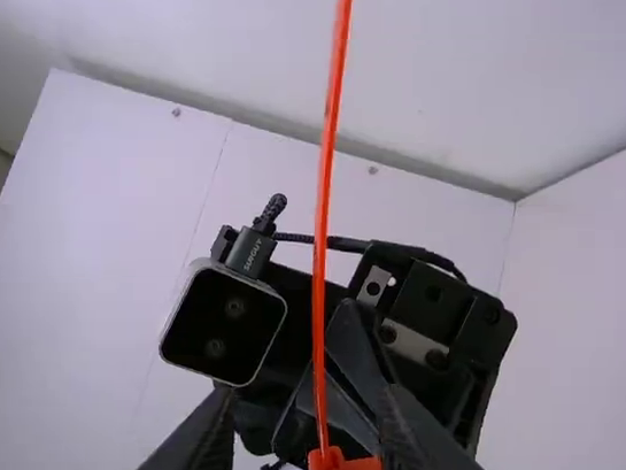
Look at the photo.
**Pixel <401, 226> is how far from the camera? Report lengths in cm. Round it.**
Maybe 90 centimetres.

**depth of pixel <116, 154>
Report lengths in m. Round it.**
Depth: 0.88 metres.

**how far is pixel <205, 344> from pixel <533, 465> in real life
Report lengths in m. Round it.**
Approximately 0.63 metres.

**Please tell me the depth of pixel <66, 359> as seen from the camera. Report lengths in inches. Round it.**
31 inches from the camera.

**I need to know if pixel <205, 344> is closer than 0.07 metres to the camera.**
Nope

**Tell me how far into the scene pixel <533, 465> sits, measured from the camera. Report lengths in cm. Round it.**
The camera is 62 centimetres from pixel <533, 465>.

